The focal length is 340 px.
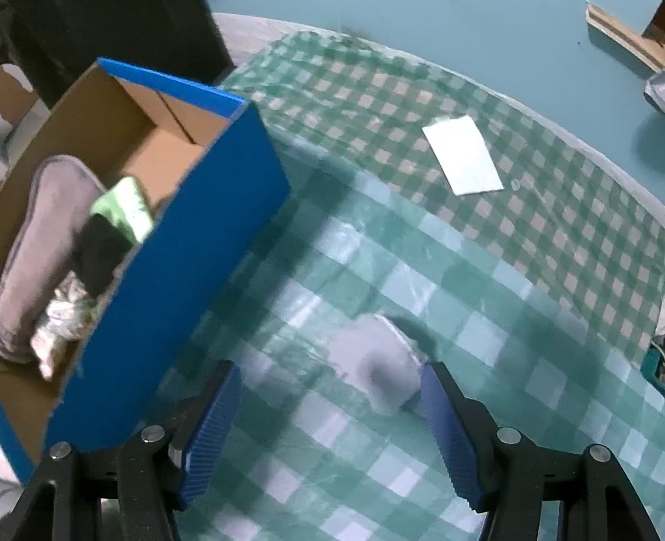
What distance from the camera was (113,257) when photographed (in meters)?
0.227

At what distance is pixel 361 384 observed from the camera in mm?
199

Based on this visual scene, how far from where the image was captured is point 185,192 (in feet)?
0.540

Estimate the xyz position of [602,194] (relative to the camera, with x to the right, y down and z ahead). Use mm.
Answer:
(605, -176, 565)

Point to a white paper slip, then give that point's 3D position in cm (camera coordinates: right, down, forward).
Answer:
(463, 155), at (26.5, -23.5, 62.4)

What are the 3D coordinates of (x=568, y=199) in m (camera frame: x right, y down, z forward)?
(0.507, -0.156, 0.587)

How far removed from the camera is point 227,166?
18.4cm

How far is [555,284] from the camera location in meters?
0.553

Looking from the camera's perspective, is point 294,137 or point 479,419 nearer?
point 479,419

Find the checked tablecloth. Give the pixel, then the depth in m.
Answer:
(537, 257), 0.572 m

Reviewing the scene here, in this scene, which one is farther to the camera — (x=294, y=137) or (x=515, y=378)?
(x=294, y=137)

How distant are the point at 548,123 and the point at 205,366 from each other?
0.787m

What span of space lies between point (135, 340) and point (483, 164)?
66.0 cm

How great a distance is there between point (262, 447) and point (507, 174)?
0.654 metres

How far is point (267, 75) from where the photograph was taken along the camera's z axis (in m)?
0.739

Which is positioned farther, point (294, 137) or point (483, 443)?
point (294, 137)

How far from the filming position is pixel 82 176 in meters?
0.237

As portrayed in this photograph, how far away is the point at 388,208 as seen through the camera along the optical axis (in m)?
0.264

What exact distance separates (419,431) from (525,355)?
9.9 cm
